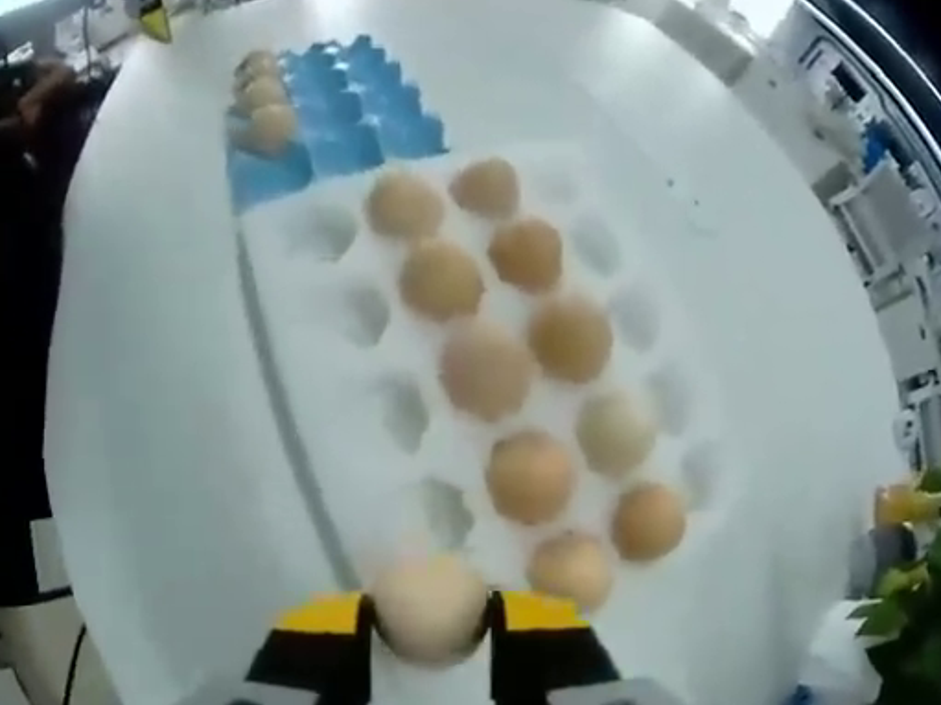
Q: Determine whether the pale brown egg at (487, 367) is narrower than 1 in. Return a boolean.
A: False
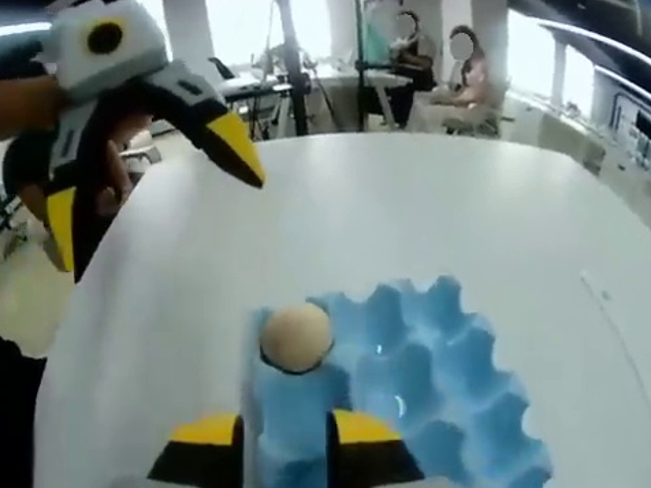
Q: Determine whether the tan egg at (296, 335) is narrower than 3.3 in. Return a boolean.
A: True
